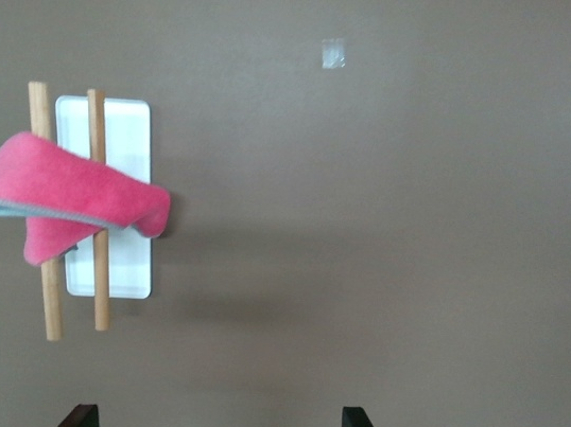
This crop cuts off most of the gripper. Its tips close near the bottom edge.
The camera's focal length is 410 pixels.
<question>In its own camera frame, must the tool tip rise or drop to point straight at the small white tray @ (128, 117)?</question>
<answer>Up</answer>
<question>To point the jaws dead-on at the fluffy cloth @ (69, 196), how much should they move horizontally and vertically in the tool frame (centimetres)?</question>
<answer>Left: 14.9cm and up: 10.0cm</answer>
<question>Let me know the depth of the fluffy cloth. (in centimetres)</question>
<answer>36.4cm</answer>
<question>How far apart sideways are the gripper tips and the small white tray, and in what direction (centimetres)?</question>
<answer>Left: 12.9cm</answer>
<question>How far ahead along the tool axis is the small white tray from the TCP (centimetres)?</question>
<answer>32.9cm</answer>
